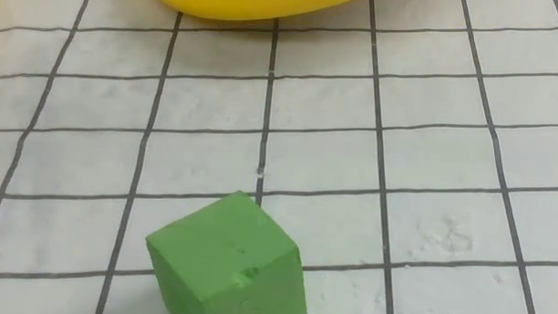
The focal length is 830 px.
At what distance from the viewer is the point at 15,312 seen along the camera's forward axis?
285mm

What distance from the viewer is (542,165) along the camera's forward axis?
12.72 inches

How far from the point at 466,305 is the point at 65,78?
0.701ft

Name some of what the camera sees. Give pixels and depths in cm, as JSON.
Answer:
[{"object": "green cube", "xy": [229, 277], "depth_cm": 24.4}]

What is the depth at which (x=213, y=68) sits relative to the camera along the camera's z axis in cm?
39.0

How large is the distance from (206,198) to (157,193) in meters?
0.019

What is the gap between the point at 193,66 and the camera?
15.44 inches

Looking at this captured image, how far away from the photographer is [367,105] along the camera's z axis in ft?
1.186

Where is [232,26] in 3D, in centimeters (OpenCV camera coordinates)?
(-2.2, -6.4, 41.8)

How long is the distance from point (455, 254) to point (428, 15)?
6.42 inches

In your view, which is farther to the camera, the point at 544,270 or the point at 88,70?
the point at 88,70

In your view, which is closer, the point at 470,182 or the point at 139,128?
the point at 470,182

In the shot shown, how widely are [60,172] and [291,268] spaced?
125mm

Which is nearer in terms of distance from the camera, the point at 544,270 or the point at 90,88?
the point at 544,270

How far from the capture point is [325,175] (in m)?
0.328

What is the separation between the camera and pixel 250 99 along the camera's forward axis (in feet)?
1.212

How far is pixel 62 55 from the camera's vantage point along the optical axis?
0.405m

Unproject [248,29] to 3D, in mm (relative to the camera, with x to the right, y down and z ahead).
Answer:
(-14, -62, 414)
